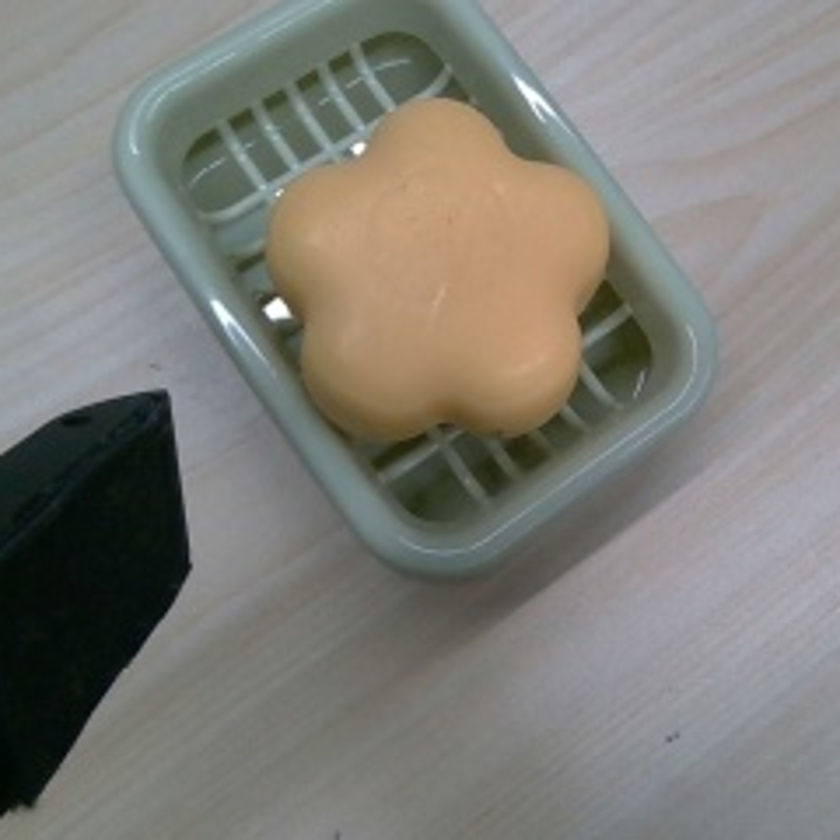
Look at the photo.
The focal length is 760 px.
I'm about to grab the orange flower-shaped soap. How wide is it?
0.061 m.

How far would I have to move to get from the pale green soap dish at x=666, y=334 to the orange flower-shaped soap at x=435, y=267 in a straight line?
0.051 m.

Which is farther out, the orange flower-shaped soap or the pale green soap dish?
The pale green soap dish.

